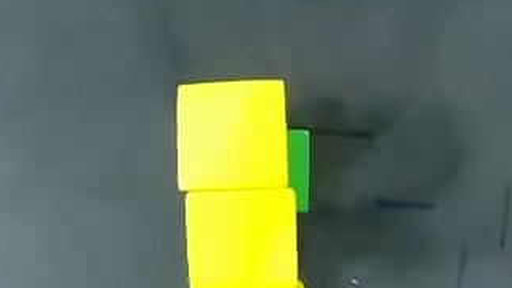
**Question:** the yellow cube @ (232, 124) how wide
Give it in cm. No need to be exact.
**Answer:** 3

**Question:** distance from camera to the yellow cube @ (232, 124) (cm)? No need to be exact.
**Answer:** 9

